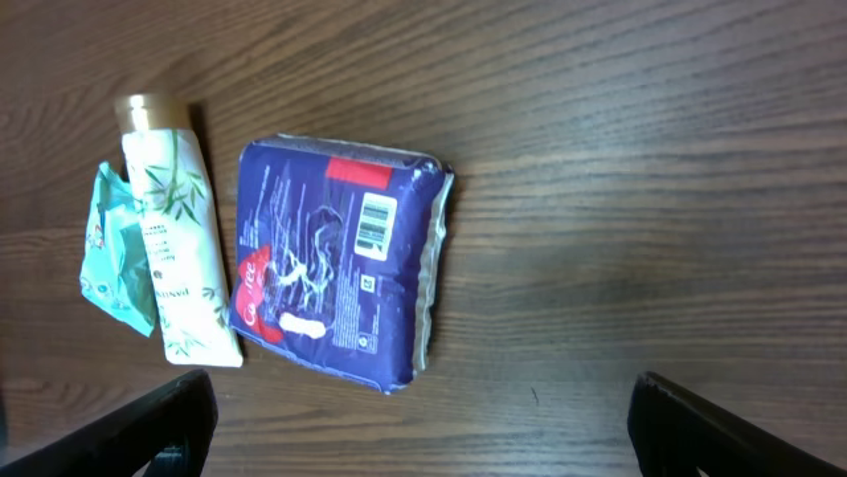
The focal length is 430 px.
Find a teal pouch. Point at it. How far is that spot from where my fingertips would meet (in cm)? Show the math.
Where the fingertips would meet: at (418, 394), depth ≈ 9.5 cm
Teal pouch: at (115, 284), depth ≈ 34.6 cm
Ahead = object depth - fingertip depth = 34.6 - 9.5 = 25.1 cm
Right of the fingertips ≈ -24.7 cm
Down from the fingertips ≈ 0.4 cm
Straight-line distance = sqrt(ahead^2 + right^2 + down^2) = sqrt(25.1^2 + (-24.7)^2 + 0.4^2) = 35.2 cm
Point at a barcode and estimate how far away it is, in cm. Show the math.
Location: (377, 204)
Edge pixels: (369, 258), (381, 197)
Span in pixels = sqrt((381 - 369)^2 + (258 - 197)^2) = 62 px
True span ≈ 3.3 cm
Depth = focal length * true span / span in pixels = 430 * 3.3 / 62 = 22.9 cm
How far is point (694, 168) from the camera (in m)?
0.217
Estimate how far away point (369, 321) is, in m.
0.233
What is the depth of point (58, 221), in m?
0.429
